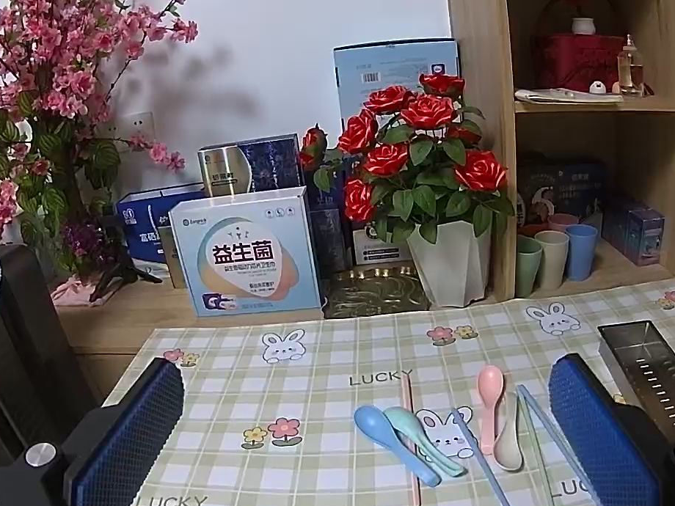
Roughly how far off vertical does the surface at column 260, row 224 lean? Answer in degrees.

3

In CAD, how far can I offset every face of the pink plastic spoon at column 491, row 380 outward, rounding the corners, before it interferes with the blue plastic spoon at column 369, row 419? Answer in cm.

6.2

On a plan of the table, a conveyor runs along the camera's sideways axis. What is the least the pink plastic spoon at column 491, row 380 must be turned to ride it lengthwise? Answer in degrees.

78

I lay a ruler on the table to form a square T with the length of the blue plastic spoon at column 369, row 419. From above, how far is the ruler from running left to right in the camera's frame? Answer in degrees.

30

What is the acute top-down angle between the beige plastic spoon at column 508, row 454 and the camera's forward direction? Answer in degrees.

18

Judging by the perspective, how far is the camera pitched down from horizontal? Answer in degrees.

22

